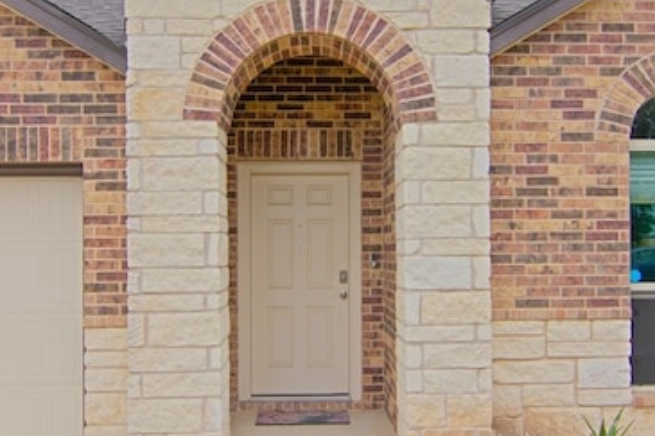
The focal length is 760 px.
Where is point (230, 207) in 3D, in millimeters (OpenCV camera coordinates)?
(-908, -99, 7098)

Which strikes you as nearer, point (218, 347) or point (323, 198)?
point (218, 347)

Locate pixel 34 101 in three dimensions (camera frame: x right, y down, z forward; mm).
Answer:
(-2313, -921, 5993)

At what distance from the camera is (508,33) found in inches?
241

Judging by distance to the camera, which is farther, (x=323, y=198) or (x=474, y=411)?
(x=323, y=198)

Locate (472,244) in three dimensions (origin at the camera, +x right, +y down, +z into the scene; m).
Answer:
(1.07, 0.20, 5.65)

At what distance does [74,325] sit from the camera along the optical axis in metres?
6.16

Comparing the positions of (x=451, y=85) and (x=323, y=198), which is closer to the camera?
(x=451, y=85)

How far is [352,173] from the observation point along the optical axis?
282 inches

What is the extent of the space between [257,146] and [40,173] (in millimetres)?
1906

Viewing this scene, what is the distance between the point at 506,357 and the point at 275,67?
3254 millimetres

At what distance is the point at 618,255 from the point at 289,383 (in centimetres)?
314

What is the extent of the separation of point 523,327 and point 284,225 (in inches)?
94.0

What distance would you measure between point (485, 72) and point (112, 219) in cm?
309

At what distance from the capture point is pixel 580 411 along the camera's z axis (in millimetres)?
6158

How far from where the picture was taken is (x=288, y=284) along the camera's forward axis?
7.21 metres

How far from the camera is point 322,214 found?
7.22 m

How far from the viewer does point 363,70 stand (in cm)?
600

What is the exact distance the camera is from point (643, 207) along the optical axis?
6478 millimetres

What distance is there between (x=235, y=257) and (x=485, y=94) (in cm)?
279

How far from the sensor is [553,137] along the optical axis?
6.25 meters
